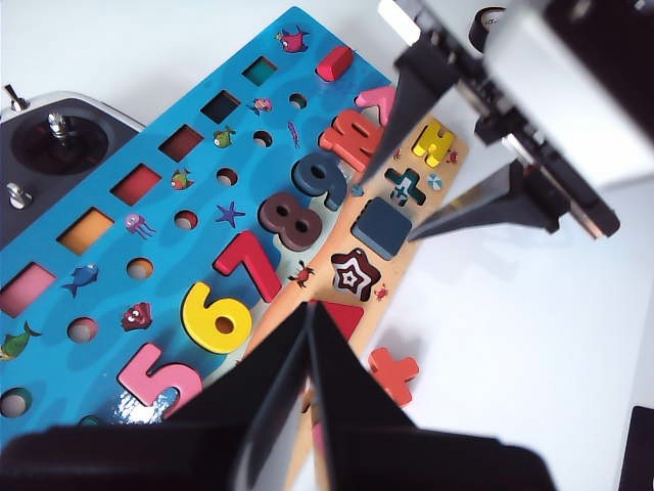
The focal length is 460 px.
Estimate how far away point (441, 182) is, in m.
0.38
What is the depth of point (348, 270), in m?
0.31
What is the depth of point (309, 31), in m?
0.39
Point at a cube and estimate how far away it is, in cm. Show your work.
Pixel: (382, 226)
Endpoints: (360, 212), (402, 243)
Apparent size = sqrt((402 - 360)^2 + (243 - 212)^2) = 52 px
True size ≈ 3.7 cm
Distance from the camera = focal length * true size / apparent size = 460 * 3.7 / 52 = 32.7 cm
